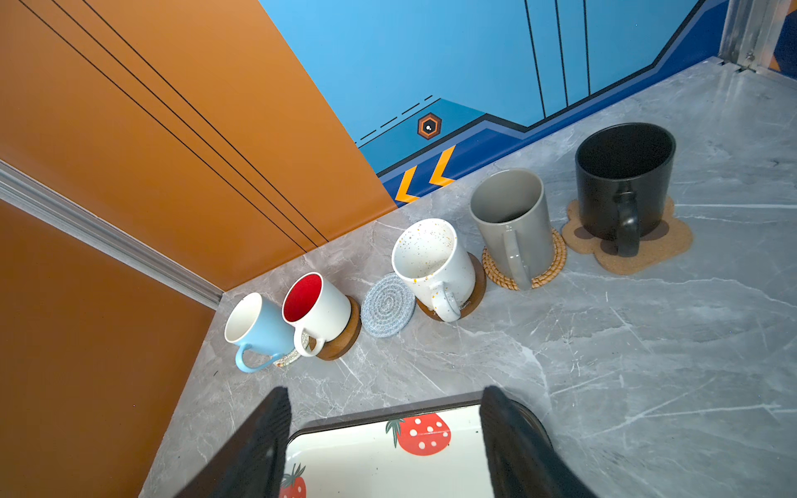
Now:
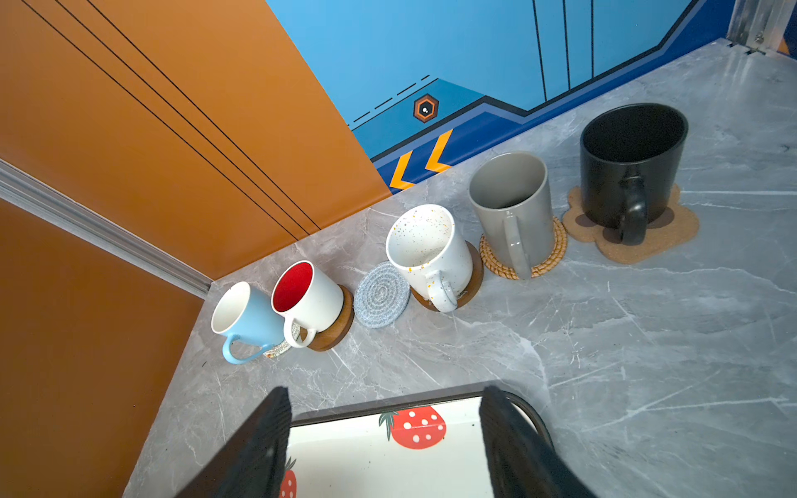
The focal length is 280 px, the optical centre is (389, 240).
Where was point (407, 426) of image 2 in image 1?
[413, 433]
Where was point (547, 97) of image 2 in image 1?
[546, 114]
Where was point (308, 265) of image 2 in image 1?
[317, 277]
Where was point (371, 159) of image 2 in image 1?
[377, 174]
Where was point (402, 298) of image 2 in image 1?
[408, 308]
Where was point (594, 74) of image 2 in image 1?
[591, 91]
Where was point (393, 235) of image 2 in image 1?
[398, 248]
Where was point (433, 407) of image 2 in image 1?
[439, 415]
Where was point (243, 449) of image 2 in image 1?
on the gripper
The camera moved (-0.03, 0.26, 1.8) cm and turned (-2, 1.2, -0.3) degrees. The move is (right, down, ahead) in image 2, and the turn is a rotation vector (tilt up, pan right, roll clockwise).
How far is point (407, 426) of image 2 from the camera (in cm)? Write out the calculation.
Match in image 1: (413, 433)
Lens distortion: small, but non-square pixels can throw off triangulation
Depth ≈ 32.1 cm
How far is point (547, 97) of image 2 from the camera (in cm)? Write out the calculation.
Match in image 1: (546, 114)
Lens distortion: small, but non-square pixels can throw off triangulation
Depth ≈ 48.4 cm
